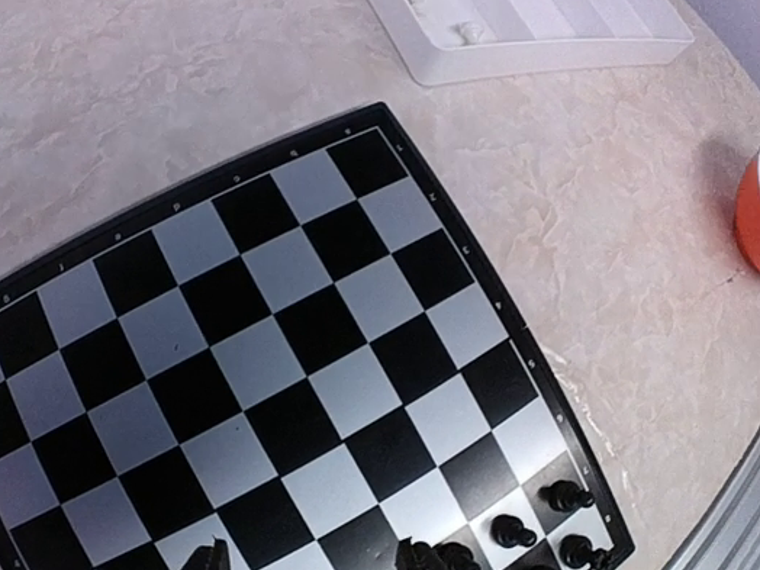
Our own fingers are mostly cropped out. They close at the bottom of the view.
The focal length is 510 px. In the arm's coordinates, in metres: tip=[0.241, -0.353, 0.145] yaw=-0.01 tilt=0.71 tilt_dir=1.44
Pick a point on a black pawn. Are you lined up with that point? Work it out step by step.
Black pawn: at (509, 530)
Where the gripper would land if lowered vertically: (283, 501)
Offset right in the image ≈ 0.102 m
Offset up in the image ≈ -0.020 m
Image right, in the arm's axes = (cos(yaw), sin(yaw)) = (cos(-0.01), sin(-0.01)) = (1.000, -0.010)
Image up, in the arm's axes = (-sin(yaw), cos(yaw)) = (0.010, 1.000)
Move = offset right × image right + offset up × image up = 0.102 × (1.000, -0.010) + (-0.020) × (0.010, 1.000) = (0.102, -0.021) m
New position = tip + move = (0.241, -0.353) + (0.102, -0.021) = (0.343, -0.374) m
Distance to move = √(0.102² + (-0.021)²) = 0.104 m
Lined up (within 0.02 m)? 0.104 ≥ 0.02, so no
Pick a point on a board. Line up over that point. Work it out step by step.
Board: at (283, 361)
Where the gripper would land if lowered vertically: (283, 501)
Offset right in the image ≈ 0.001 m
Offset up in the image ≈ 0.061 m
Image right, in the arm's axes = (cos(yaw), sin(yaw)) = (cos(-0.01), sin(-0.01)) = (1.000, -0.010)
Image up, in the arm's axes = (-sin(yaw), cos(yaw)) = (0.010, 1.000)
Move = offset right × image right + offset up × image up = 0.001 × (1.000, -0.010) + 0.061 × (0.010, 1.000) = (0.002, 0.061) m
New position = tip + move = (0.241, -0.353) + (0.002, 0.061) = (0.243, -0.292) m
Distance to move = √(0.002² + 0.061²) = 0.061 m
Lined up to begin with (within 0.02 m)? 0.061 ≥ 0.02, so no
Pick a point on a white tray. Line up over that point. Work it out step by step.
White tray: at (544, 18)
Where the gripper would land if lowered vertically: (283, 501)
Offset right in the image ≈ 0.200 m
Offset up in the image ≈ 0.316 m
Image right, in the arm's axes = (cos(yaw), sin(yaw)) = (cos(-0.01), sin(-0.01)) = (1.000, -0.010)
Image up, in the arm's axes = (-sin(yaw), cos(yaw)) = (0.010, 1.000)
Move = offset right × image right + offset up × image up = 0.200 × (1.000, -0.010) + 0.316 × (0.010, 1.000) = (0.203, 0.314) m
New position = tip + move = (0.241, -0.353) + (0.203, 0.314) = (0.444, -0.039) m
Distance to move = √(0.203² + 0.314²) = 0.374 m
Lined up to begin with (within 0.02 m)? 0.374 ≥ 0.02, so no
